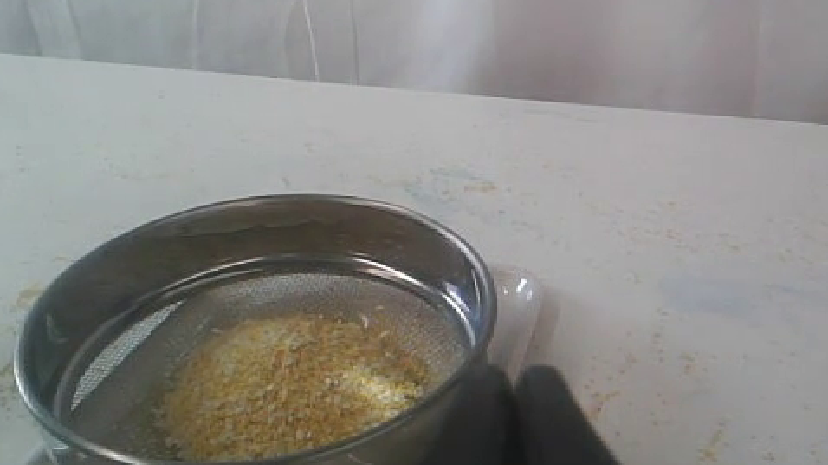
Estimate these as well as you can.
**How far apart are the fingertips and the sieve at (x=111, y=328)? Report lengths in centimeters.**
37.0 cm

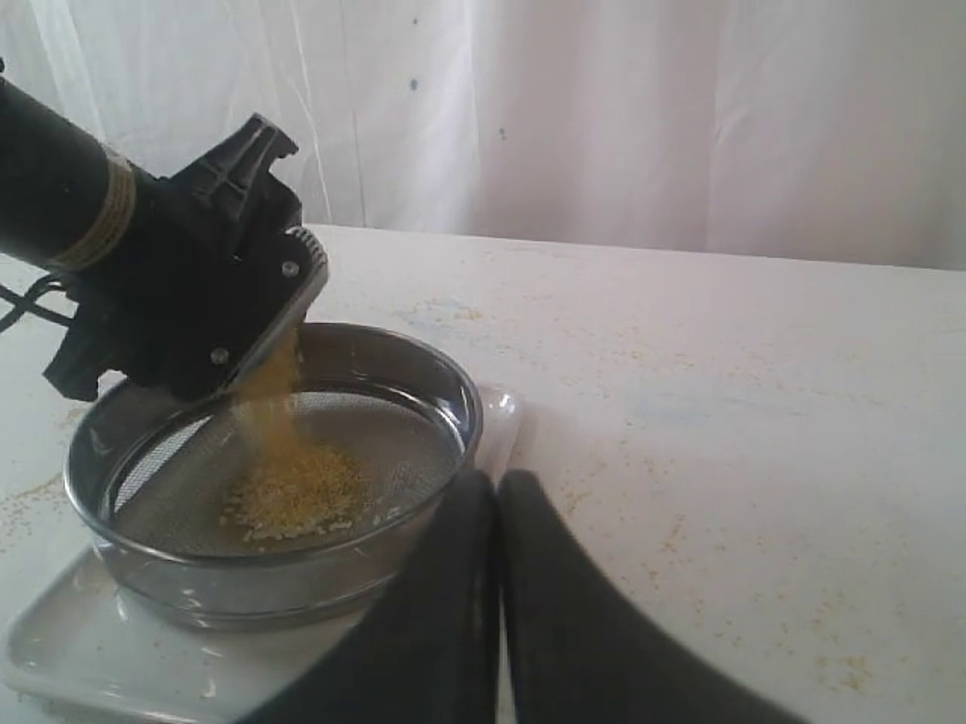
**How far apart are the fingertips and the sieve? Report lengths in centimeters.**
36.7 cm

